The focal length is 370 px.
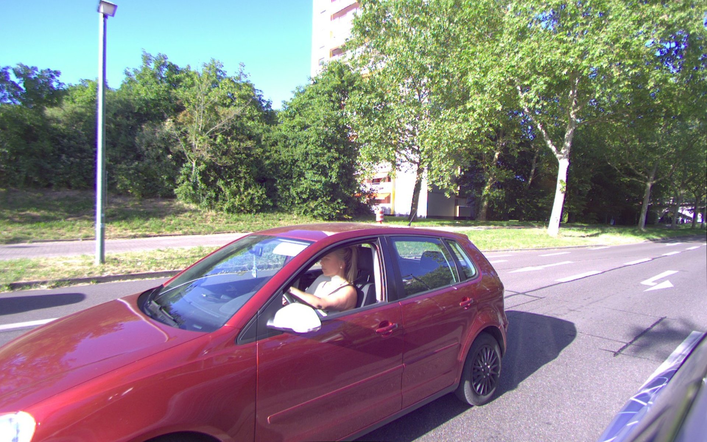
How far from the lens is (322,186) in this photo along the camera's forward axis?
22.3 meters

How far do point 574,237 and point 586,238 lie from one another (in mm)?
844

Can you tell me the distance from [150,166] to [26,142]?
5.42 m

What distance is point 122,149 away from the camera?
62.9 feet

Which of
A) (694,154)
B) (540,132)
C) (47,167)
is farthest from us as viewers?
(694,154)

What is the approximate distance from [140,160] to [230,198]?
17.6ft

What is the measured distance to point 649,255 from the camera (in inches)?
593

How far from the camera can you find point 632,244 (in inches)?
845

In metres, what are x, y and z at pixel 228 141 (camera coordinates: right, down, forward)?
(-6.49, -3.90, 19.77)

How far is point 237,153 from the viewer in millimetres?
21034

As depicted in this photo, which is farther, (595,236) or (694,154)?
(694,154)

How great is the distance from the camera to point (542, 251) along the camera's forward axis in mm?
16605

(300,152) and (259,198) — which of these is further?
(300,152)

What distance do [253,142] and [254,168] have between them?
5.24ft

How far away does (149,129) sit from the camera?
20707mm

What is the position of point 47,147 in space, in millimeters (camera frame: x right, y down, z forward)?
(-14308, -3158, 17352)

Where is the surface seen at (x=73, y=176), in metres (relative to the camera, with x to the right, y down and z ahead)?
(-13.32, -1.88, 17.65)

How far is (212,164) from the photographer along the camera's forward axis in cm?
2049

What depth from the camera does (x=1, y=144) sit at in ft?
55.4

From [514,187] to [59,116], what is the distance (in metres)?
39.7

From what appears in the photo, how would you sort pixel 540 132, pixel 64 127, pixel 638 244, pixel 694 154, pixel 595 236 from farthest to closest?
pixel 694 154 > pixel 540 132 > pixel 595 236 > pixel 638 244 > pixel 64 127

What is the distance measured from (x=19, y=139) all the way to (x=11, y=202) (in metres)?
2.76

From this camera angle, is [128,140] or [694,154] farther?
[694,154]
